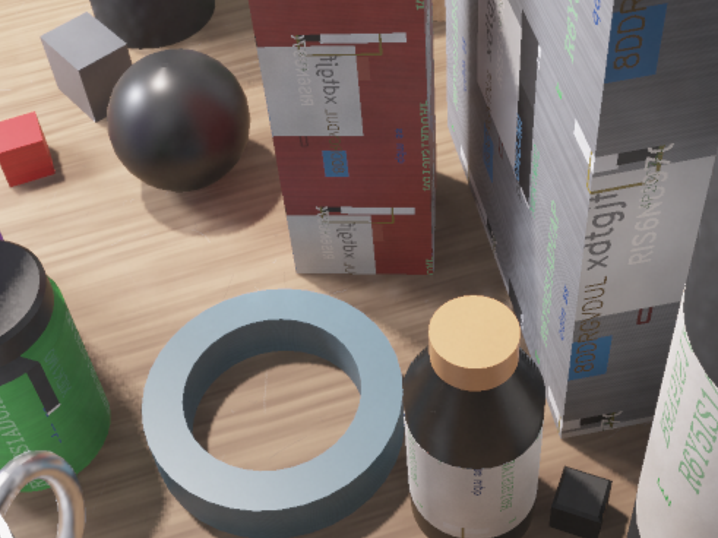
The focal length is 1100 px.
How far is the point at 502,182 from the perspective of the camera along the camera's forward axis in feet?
1.585

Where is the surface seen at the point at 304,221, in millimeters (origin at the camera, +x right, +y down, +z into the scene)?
(-25, -22, 506)

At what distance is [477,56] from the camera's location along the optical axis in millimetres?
484

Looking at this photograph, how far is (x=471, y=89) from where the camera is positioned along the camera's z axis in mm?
511

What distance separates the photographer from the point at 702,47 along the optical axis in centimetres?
31.5

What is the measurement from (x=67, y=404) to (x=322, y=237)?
0.143 meters

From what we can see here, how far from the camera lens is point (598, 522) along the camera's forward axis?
424mm

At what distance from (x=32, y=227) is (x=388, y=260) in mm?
191

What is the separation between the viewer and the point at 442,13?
65.0 cm

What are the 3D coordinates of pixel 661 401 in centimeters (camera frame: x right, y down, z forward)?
(9.4, 4.1, 34.9)

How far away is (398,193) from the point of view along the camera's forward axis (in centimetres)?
48.7

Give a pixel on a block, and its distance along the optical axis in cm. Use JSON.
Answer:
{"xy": [87, 62], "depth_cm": 59.3}

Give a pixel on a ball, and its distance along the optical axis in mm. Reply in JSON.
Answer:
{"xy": [179, 120], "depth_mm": 524}

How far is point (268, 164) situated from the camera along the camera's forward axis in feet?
1.926

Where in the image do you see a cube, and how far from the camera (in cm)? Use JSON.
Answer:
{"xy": [21, 149], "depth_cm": 57.4}

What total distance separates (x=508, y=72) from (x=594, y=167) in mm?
100
